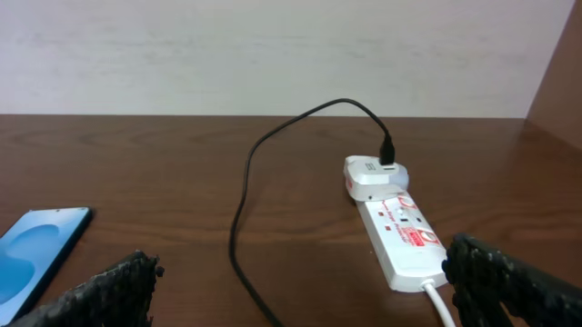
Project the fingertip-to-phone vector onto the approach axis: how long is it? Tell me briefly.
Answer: Approximately 163 millimeters.
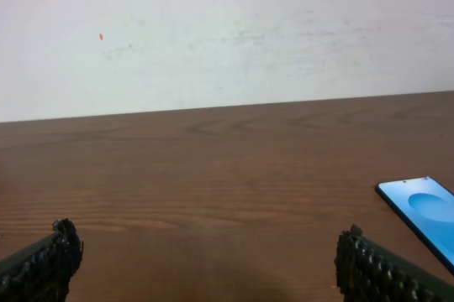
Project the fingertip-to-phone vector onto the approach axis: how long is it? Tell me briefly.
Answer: Approximately 171 millimeters.
